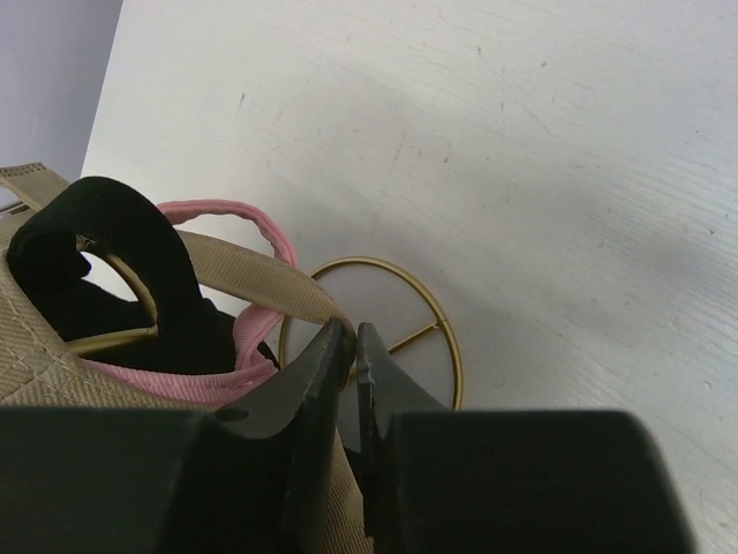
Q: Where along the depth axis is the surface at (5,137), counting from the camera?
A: The surface at (5,137) is at a depth of 48.3 centimetres.
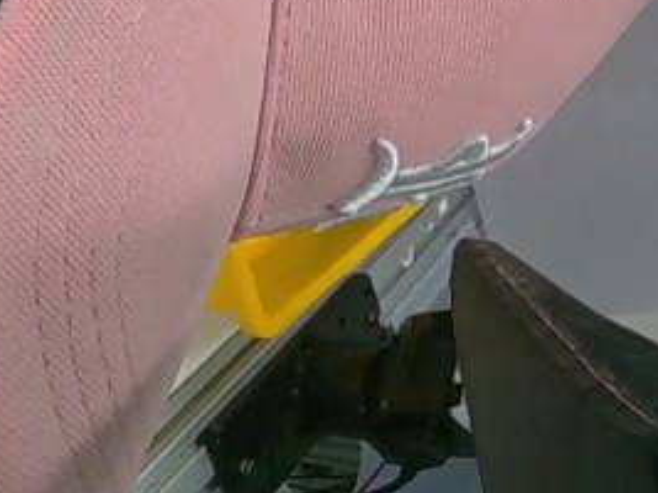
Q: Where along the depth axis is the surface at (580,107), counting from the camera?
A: The surface at (580,107) is at a depth of 79.8 centimetres.
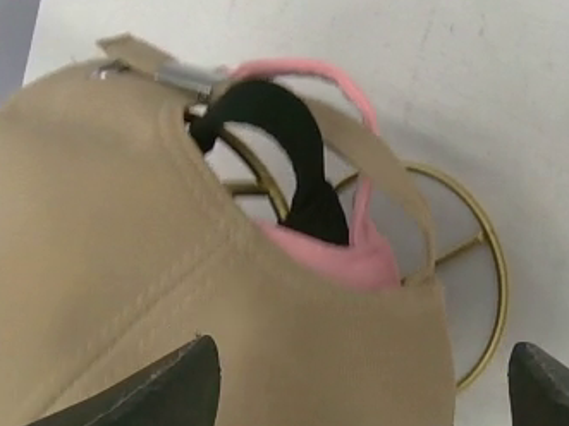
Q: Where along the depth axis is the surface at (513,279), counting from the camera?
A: The surface at (513,279) is at a depth of 34.1 centimetres.
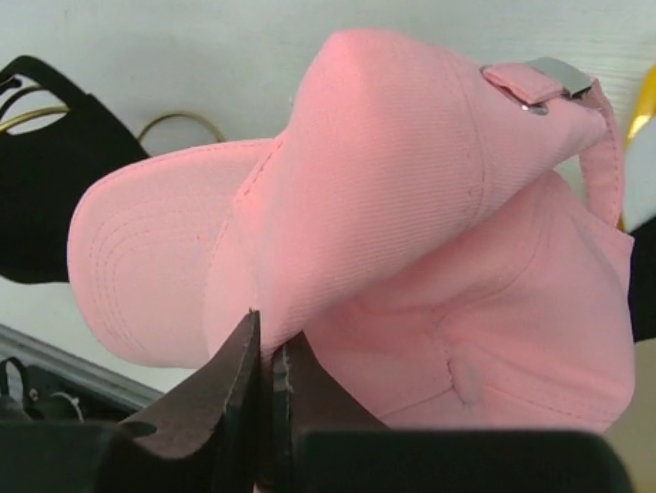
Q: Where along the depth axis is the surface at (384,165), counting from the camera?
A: The surface at (384,165) is at a depth of 12.2 centimetres.
